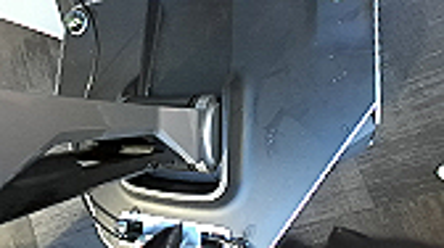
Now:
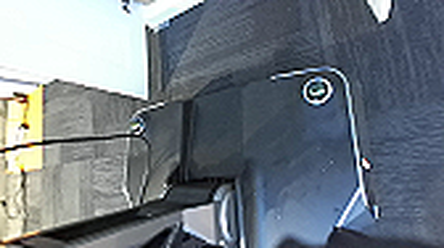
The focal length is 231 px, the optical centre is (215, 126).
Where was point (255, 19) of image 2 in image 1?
out of view
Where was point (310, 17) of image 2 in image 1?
out of view
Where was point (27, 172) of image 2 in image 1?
out of view
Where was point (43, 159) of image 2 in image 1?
out of view
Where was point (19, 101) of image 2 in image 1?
out of view
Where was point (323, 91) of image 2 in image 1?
out of view
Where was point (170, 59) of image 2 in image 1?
out of view
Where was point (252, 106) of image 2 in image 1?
[233, 16]
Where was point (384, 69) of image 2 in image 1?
out of view
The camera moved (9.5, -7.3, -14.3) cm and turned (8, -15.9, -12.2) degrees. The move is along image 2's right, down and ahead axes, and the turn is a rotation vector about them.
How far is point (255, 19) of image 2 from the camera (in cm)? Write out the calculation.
Same point in image 1: out of view, so can't triangulate
Depth: about 87.2 cm
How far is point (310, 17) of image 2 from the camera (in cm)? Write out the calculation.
Same point in image 1: out of view, so can't triangulate
Depth: about 77.1 cm
